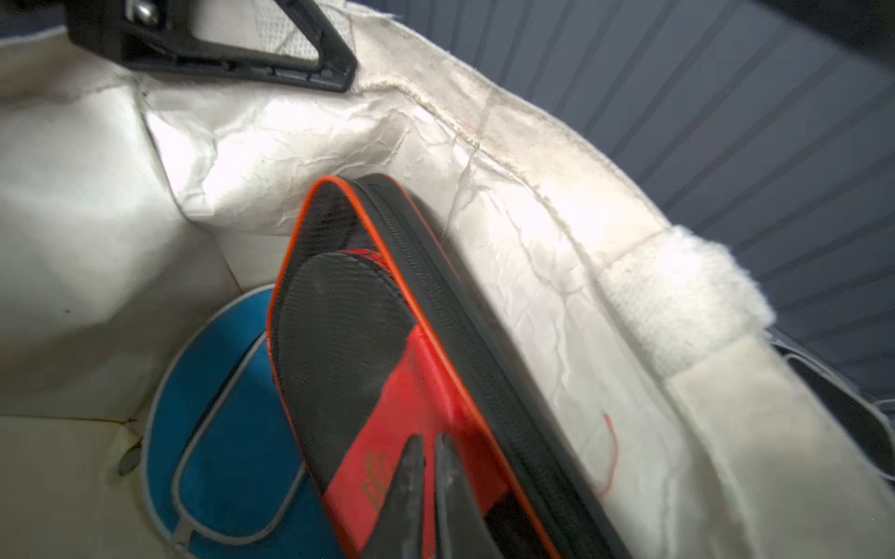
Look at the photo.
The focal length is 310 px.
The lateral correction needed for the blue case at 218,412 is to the left.
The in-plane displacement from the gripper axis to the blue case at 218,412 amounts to 6.5 in left and 4.1 in down.
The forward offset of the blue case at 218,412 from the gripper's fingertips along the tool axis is 4.1 in.
